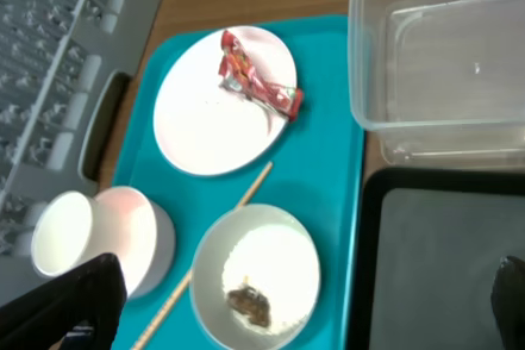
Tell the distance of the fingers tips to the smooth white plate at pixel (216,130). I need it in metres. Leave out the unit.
0.367
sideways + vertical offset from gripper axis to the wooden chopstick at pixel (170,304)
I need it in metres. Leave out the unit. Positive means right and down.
[-0.138, 0.245]
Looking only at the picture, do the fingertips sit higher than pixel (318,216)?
no
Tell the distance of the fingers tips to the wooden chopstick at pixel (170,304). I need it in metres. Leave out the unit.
0.349
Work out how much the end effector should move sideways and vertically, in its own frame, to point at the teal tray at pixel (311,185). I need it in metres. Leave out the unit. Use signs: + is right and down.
[0.003, 0.135]
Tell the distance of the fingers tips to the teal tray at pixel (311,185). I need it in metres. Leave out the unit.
0.291
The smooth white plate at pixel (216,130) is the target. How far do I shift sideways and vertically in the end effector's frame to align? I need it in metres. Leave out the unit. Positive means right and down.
[-0.106, 0.109]
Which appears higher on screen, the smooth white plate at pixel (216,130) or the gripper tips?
the smooth white plate at pixel (216,130)
